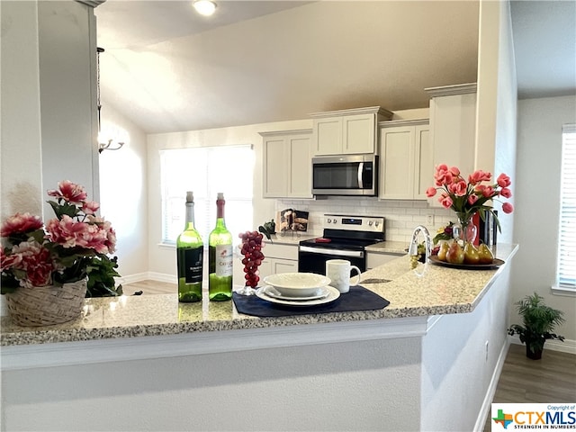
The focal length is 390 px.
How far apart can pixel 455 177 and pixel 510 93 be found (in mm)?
1684

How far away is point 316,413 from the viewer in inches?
49.9

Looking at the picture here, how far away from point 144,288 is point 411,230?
405 centimetres

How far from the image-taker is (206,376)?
3.83 feet

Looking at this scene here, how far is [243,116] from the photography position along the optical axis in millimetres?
5340

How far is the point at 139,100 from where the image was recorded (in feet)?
18.3

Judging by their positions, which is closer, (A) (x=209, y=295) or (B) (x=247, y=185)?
(A) (x=209, y=295)

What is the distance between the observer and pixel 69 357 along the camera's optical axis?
3.41ft

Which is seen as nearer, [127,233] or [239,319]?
[239,319]

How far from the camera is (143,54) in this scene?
457cm

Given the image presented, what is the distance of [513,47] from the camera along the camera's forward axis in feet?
10.6

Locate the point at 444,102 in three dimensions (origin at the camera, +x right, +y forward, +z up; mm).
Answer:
(1431, 3574, 1043)

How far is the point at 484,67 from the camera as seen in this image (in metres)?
2.43

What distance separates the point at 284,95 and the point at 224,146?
4.96 ft

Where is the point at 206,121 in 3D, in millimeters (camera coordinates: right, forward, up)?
(-1186, 5680, 1382)

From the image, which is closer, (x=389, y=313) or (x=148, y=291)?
(x=389, y=313)

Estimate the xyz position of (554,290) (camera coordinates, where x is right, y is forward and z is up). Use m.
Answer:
(2.62, 3.83, -0.73)

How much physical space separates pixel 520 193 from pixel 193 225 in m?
3.83

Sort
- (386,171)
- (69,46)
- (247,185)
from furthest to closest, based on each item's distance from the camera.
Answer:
(247,185) > (386,171) > (69,46)

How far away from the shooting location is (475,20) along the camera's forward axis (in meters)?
3.12

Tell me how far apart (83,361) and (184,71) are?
423 centimetres

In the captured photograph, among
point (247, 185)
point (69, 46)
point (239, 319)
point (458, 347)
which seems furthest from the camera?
point (247, 185)

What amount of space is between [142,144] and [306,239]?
3.53m
